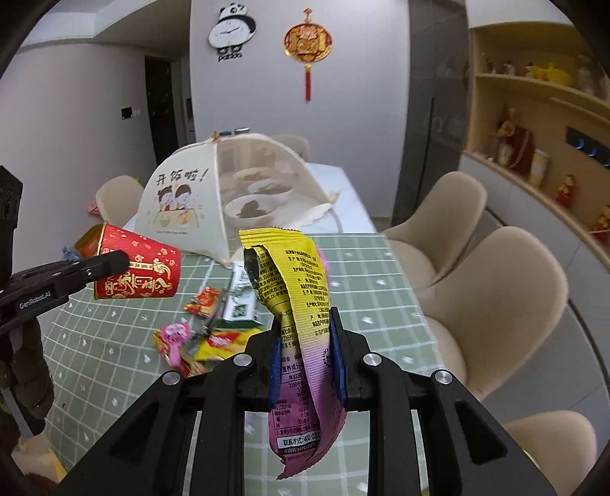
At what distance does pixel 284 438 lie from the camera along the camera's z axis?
0.259 ft

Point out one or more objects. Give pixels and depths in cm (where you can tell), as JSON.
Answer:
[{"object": "desk", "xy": [362, 267], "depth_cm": 51.8}, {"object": "cream mesh food cover", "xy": [213, 194]}, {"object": "panda clock", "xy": [231, 31]}]

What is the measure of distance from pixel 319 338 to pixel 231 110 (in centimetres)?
203.9

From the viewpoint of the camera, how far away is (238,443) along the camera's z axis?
47 millimetres

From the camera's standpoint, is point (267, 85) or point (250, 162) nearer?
point (250, 162)

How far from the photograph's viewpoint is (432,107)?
1.171 metres

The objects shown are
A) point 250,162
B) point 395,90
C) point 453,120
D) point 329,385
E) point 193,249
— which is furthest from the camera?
point 395,90

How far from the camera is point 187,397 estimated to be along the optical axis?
0.203 feet

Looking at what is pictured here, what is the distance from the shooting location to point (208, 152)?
0.556m

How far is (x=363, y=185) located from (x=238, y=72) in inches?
58.00

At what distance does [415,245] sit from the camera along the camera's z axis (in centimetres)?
112.2

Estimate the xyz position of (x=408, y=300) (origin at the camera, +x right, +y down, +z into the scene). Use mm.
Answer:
(207, 89, 437)

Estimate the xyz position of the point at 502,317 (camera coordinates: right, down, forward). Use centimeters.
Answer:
(56.6, 17.5, 48.8)

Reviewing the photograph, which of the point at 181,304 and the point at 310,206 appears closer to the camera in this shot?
the point at 181,304

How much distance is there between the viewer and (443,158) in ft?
3.919

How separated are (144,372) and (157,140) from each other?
3.690 metres

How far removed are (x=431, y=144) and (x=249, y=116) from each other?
4.588 ft

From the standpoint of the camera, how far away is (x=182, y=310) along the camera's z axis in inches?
16.32
